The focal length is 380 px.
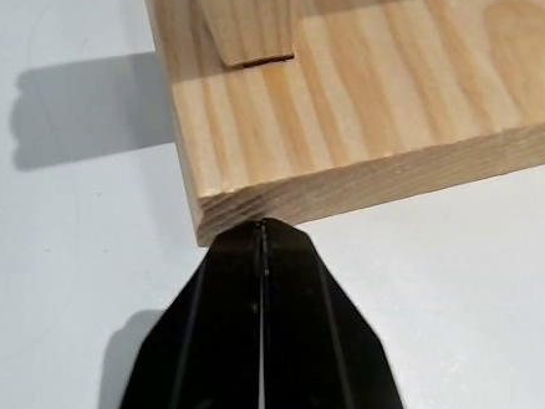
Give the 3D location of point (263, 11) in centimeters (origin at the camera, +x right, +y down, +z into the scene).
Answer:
(-0.2, -4.2, 8.3)

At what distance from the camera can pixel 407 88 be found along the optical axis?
0.320 ft

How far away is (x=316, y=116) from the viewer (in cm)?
9.2

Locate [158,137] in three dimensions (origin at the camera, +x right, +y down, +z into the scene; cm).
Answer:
(-3.4, -2.0, 11.1)

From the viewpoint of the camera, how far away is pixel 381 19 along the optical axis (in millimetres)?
107

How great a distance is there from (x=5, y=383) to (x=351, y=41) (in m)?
0.12

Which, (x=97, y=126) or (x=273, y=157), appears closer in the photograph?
(x=273, y=157)

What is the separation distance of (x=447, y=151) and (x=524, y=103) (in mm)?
24

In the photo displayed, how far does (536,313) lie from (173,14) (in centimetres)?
12.1

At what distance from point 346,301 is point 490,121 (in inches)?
2.32

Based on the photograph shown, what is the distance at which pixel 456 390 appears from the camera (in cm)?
8.5

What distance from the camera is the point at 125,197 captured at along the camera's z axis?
10.1cm

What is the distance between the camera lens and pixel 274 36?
0.295 feet

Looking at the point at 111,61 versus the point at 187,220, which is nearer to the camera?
the point at 187,220

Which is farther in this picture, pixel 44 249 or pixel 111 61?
pixel 111 61

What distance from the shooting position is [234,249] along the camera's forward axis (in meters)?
0.08

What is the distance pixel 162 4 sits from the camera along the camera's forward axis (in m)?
0.10

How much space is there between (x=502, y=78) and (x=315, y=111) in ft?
0.17

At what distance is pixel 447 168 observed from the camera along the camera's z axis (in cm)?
10.0

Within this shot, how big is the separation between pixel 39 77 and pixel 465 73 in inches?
5.01

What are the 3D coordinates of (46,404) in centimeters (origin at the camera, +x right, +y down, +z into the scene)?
(-4.9, 4.3, 8.0)
